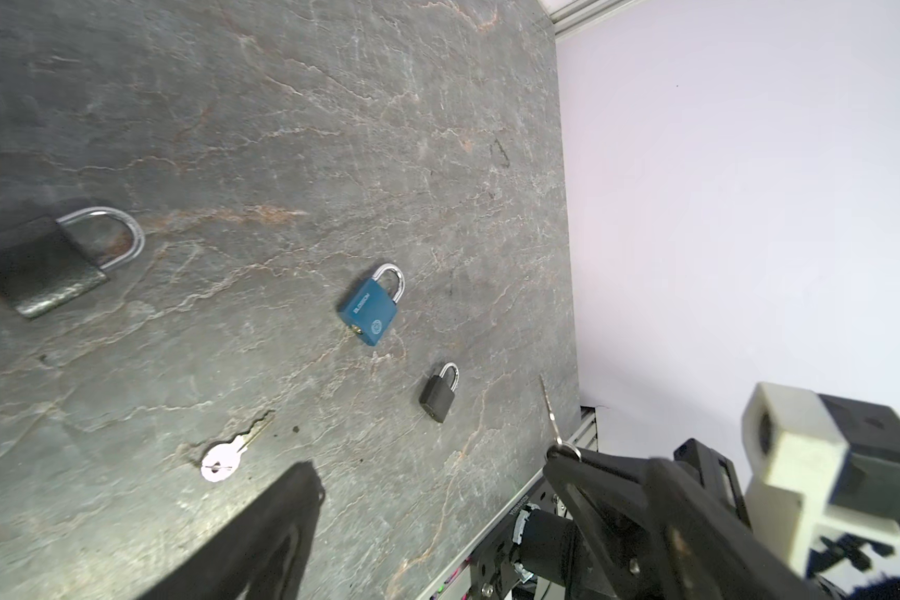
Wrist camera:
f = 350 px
Prompt: What's the approach-axis offset to the small key at <223, 458> from the fingertips? [centimetres] A rough figure will do.
Response: 7

Prompt: What's the approach-axis offset to the small black padlock at <438, 395> from the fingertips? [centimetres] A rough figure will do.
Response: 19

Prompt: What's the approach-axis offset to the blue padlock at <369, 310> from the fingertips? [centimetres] A rough figure will do.
Response: 17

Prompt: What lateral offset separates the small key at <223, 458> from the gripper's fingertips? [centimetres] A rough figure will do. Use signs: + is right.
Response: -14

Prompt: Check whether the blue padlock at <369, 310> lies right of the TCP.
Response: no

